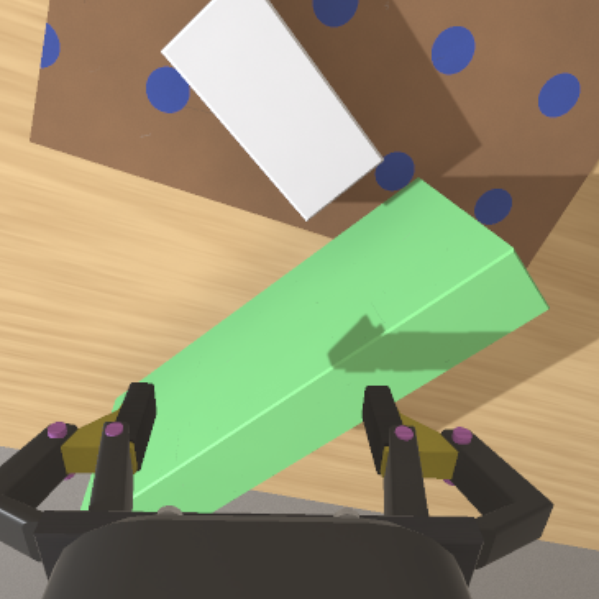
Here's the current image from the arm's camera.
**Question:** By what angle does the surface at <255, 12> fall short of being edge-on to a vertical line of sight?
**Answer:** 90 degrees

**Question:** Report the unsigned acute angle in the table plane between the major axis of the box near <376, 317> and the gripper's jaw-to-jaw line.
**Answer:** 39 degrees

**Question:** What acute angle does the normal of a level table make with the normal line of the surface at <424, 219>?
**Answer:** 90 degrees

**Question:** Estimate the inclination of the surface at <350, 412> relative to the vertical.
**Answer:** 90 degrees

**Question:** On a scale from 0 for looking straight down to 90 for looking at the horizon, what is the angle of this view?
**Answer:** 31 degrees

